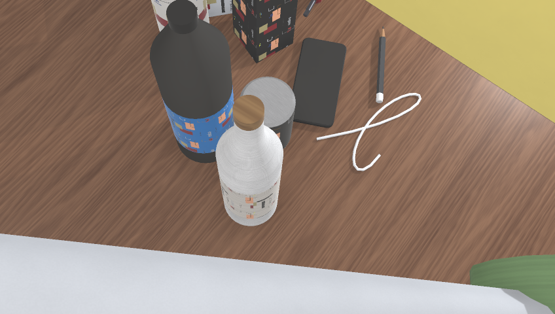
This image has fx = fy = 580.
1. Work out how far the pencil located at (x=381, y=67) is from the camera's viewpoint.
90.1 cm
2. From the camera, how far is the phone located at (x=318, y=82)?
89.0 cm
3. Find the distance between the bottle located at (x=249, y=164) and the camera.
61.8 cm
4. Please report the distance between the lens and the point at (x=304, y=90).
88.4 cm
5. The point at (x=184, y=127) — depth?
73.2 cm
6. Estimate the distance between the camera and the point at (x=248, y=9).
80.2 cm
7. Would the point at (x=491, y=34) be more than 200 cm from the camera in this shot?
No
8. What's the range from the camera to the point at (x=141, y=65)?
89.9 cm
